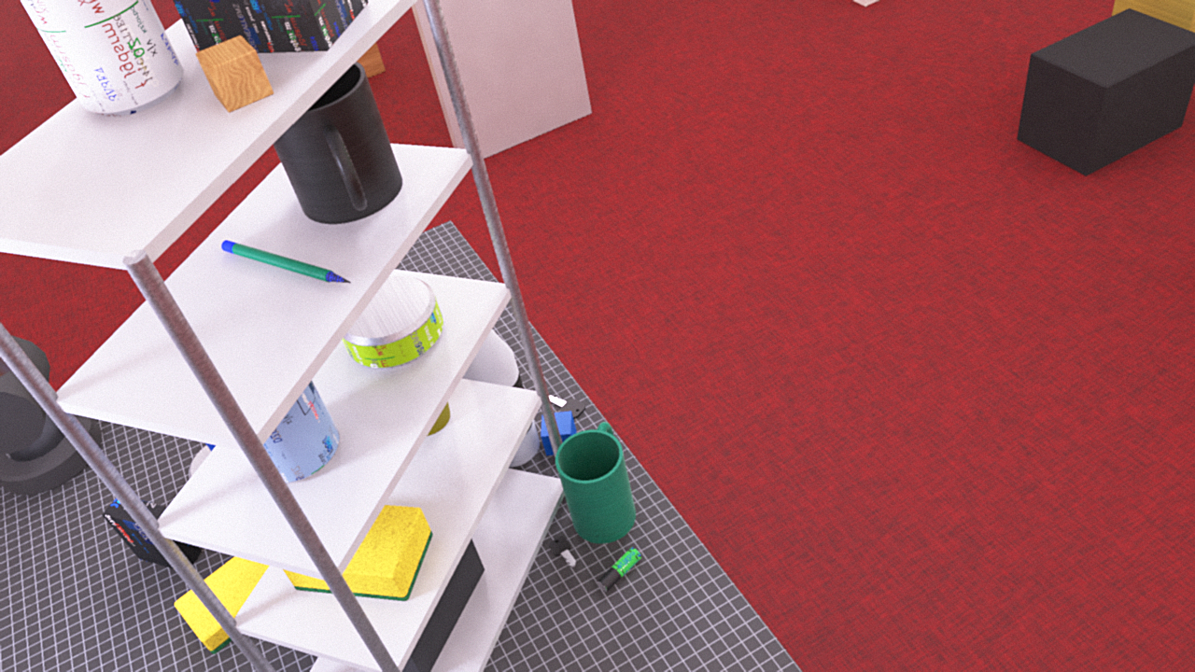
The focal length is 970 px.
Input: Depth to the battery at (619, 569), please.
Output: 0.948 meters
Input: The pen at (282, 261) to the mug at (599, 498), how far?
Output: 0.404 meters
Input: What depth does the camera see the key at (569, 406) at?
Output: 1.130 meters
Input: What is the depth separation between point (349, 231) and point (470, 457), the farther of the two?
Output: 0.198 meters
